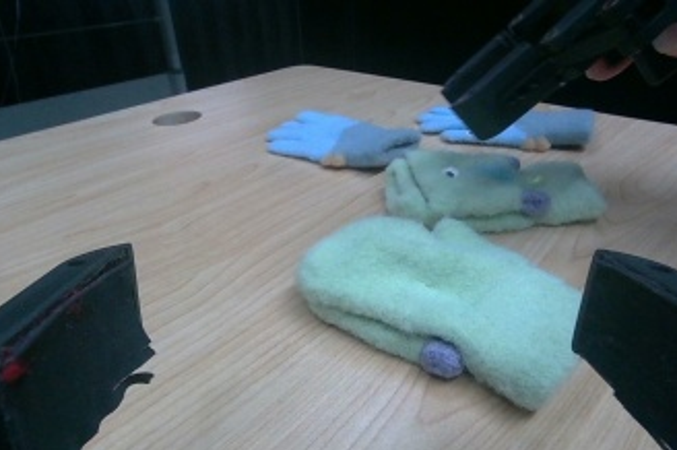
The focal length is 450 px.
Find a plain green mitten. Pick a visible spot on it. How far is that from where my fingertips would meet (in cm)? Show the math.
Where the fingertips would meet: at (353, 277), depth ≈ 11.4 cm
Plain green mitten: at (411, 285), depth ≈ 18.0 cm
Ahead = object depth - fingertip depth = 18.0 - 11.4 = 6.6 cm
Right of the fingertips ≈ 2.9 cm
Down from the fingertips ≈ 0.8 cm
Total distance = √(ahead² + right² + down²) = √(6.6² + 2.9² + 0.8²) = 7.3 cm
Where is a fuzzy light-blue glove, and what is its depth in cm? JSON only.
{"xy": [333, 139], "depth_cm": 35.0}
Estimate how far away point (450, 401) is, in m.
0.15
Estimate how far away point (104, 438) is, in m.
0.15
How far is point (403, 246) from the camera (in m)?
0.20
